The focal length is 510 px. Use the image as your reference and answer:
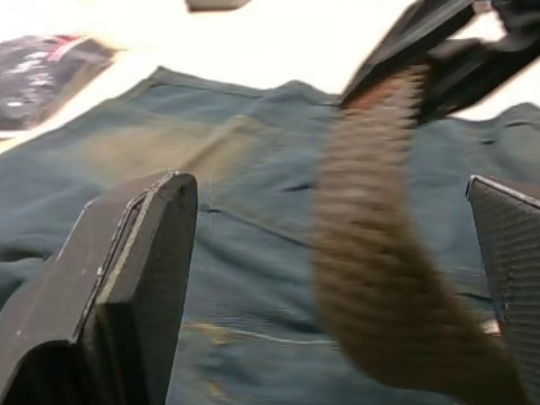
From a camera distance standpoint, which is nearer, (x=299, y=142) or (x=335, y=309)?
(x=335, y=309)

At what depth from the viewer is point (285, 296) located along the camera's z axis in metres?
0.26

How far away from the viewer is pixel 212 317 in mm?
255

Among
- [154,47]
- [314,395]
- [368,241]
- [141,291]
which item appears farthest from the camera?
[154,47]

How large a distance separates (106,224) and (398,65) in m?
0.11

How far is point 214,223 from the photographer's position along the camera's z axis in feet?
1.05

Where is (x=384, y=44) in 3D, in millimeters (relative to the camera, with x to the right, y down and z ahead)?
(34, -47, 151)

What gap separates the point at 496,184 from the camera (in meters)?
0.09

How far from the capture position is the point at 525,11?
162 millimetres

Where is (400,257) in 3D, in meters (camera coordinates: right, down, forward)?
(0.029, 0.012, 0.113)

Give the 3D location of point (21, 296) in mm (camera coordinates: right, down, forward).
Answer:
(-30, 11, 62)

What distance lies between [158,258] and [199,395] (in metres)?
0.17

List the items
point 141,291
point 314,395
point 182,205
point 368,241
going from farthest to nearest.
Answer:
point 314,395 → point 368,241 → point 182,205 → point 141,291

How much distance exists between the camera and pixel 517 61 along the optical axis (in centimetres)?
16.8

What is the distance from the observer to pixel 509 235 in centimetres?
8.2

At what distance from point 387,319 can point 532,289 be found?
1.80 inches

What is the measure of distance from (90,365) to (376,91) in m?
0.12

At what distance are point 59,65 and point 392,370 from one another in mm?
528

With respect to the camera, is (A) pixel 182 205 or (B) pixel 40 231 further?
(B) pixel 40 231

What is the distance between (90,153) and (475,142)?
0.30m

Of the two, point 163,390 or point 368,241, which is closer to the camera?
point 163,390

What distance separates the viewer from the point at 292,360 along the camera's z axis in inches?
8.88

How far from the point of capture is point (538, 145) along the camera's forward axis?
316 millimetres
